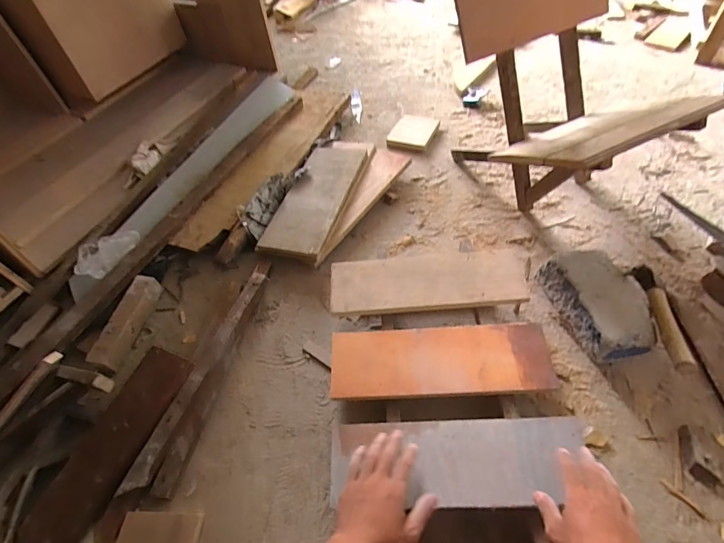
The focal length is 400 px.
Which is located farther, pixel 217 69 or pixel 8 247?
pixel 217 69

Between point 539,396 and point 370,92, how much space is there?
1027mm

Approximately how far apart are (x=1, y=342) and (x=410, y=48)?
1.43 meters

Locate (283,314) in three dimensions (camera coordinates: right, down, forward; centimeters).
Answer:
(-15.8, 8.6, 79.6)

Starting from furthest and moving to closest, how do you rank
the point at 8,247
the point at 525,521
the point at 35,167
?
the point at 35,167 > the point at 8,247 > the point at 525,521

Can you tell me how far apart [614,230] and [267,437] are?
813 millimetres

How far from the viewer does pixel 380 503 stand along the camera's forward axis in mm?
472

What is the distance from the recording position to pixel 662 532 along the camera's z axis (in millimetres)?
541

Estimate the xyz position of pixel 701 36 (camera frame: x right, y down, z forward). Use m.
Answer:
(1.102, -0.765, 1.291)

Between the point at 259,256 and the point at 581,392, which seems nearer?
the point at 581,392

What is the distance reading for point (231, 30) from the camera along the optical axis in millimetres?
1246

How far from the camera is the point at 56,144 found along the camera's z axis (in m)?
1.07

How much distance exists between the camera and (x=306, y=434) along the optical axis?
0.65 meters

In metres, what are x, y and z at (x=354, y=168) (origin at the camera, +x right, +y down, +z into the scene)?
(-0.018, -0.250, 0.967)

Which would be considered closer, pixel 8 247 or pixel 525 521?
pixel 525 521

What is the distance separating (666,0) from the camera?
160.1 centimetres

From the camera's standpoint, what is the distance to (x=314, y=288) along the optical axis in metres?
0.83

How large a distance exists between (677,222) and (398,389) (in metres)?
0.72

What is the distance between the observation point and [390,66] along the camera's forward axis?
1363 mm

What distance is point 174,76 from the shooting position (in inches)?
50.64

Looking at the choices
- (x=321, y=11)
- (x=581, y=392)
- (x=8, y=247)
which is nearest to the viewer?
(x=581, y=392)

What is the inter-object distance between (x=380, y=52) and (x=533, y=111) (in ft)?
2.01

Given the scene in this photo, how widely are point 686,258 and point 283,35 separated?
4.955ft
